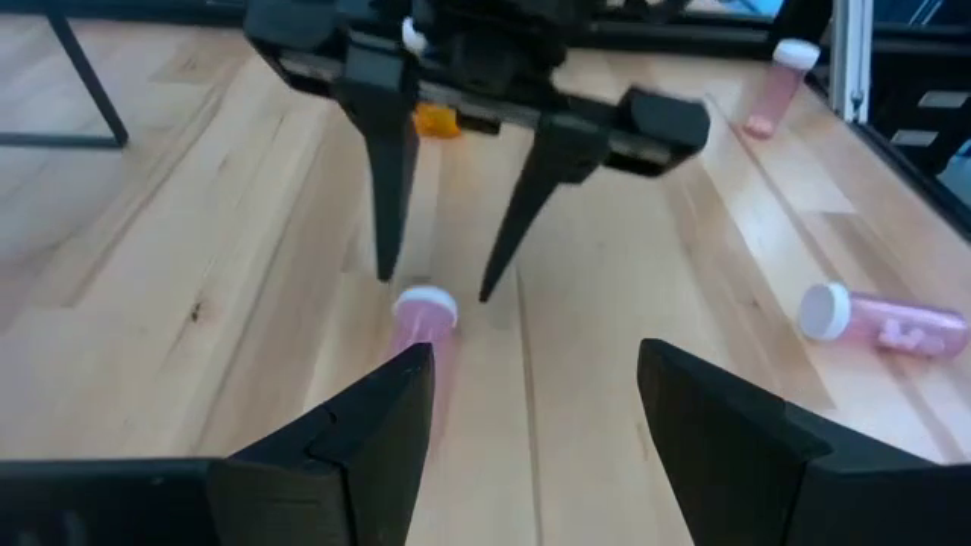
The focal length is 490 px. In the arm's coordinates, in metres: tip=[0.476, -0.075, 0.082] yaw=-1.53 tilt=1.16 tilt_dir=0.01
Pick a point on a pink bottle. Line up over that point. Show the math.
Pink bottle: at (844, 316)
Spot straight below the gripper: (501, 513)
Error right in the image ≈ 0.152 m
Error up in the image ≈ 0.080 m
Image right, in the arm's axes = (cos(yaw), sin(yaw)) = (cos(-1.53), sin(-1.53)) = (0.041, -0.999)
Image up, in the arm's axes = (-sin(yaw), cos(yaw)) = (0.999, 0.041)
Move = error right × image right + error up × image up = 0.152 × (0.041, -0.999) + 0.080 × (0.999, 0.041) = (0.086, -0.149) m
New position = tip + move = (0.476, -0.075) + (0.086, -0.149) = (0.562, -0.224) m
Length of the move = √(0.086² + (-0.149)²) = 0.172 m
Lined up already (within 0.02 m)? 0.172 ≥ 0.02, so no
